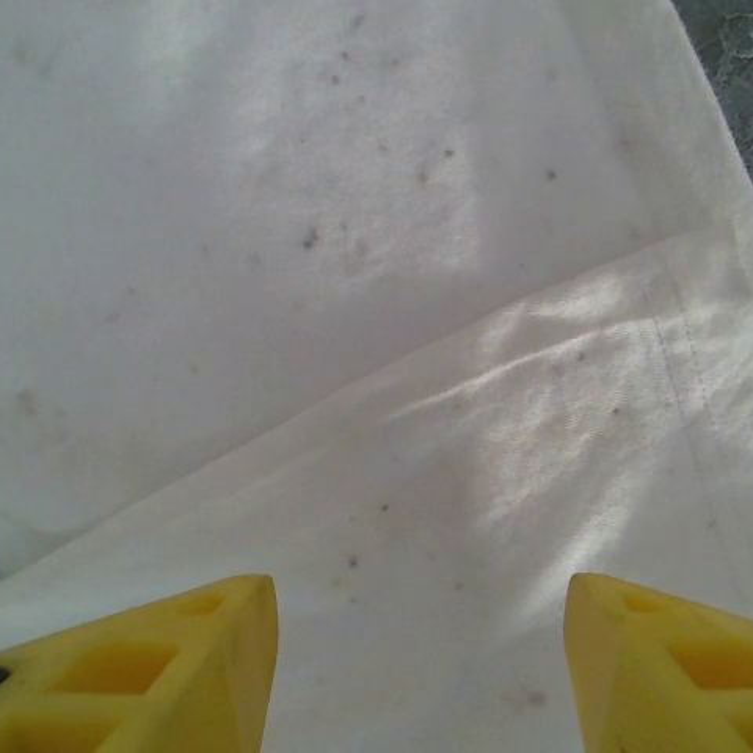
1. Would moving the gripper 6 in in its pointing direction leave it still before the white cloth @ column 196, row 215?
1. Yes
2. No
2
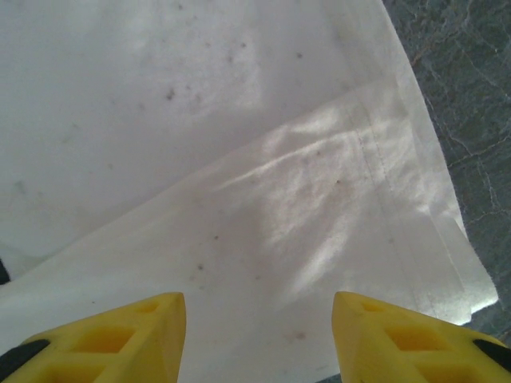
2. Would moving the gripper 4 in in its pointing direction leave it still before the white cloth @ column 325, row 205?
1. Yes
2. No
2
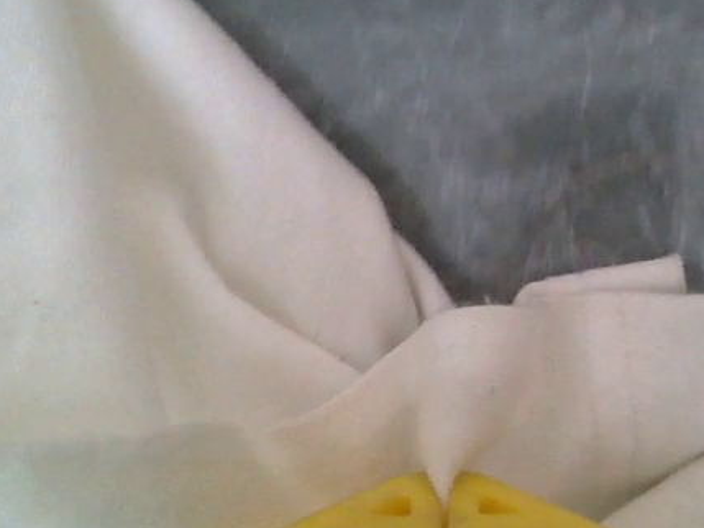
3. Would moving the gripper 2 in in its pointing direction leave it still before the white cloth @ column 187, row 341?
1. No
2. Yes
1
